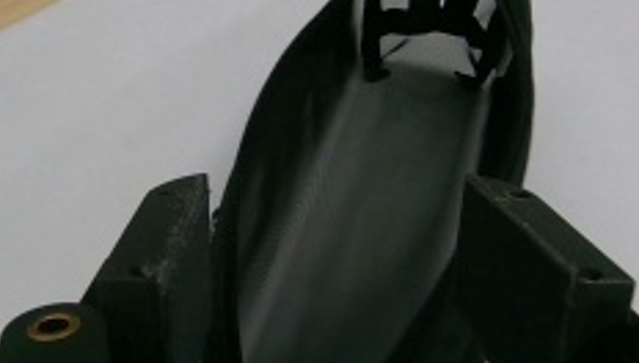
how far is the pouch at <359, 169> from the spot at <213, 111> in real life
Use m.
It's about 0.076 meters.
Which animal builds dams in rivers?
A beaver
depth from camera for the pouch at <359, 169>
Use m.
Approximately 0.250 meters.
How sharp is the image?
The image is somewhat soft and grainy, with little fine detail.
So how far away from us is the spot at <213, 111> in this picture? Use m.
Somewhere near 0.277 meters.
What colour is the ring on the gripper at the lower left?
The ring is a brassy gold colour.
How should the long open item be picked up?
Pinch one raised side edge gently.
